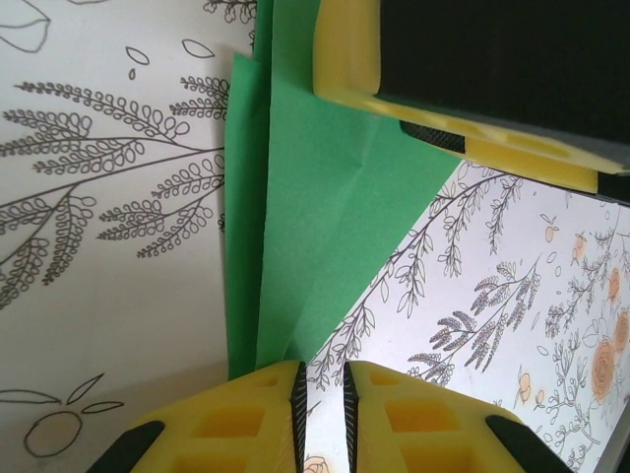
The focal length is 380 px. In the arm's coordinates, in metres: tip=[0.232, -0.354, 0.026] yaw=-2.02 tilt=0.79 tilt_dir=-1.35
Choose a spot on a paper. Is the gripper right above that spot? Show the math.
Paper: pixel (315, 198)
Where the gripper would land: (302, 367)
Gap right in the picture ≈ 0.001 m
Gap up in the picture ≈ 0.045 m
Picture right, in the arm's axes = (cos(yaw), sin(yaw)) = (cos(-2.02), sin(-2.02)) = (-0.434, -0.901)
Picture up, in the arm's axes = (-sin(yaw), cos(yaw)) = (0.901, -0.434)
Move = gap right * picture right + gap up * picture up = 0.001 * (-0.434, -0.901) + 0.045 * (0.901, -0.434) = (0.040, -0.020) m
Target = tip + move = (0.232, -0.354) + (0.040, -0.020) = (0.272, -0.374) m
Distance to move = sqrt(0.040^2 + (-0.020)^2) = 0.045 m
Lined up (within 0.02 m)? 0.045 >= 0.02, so no
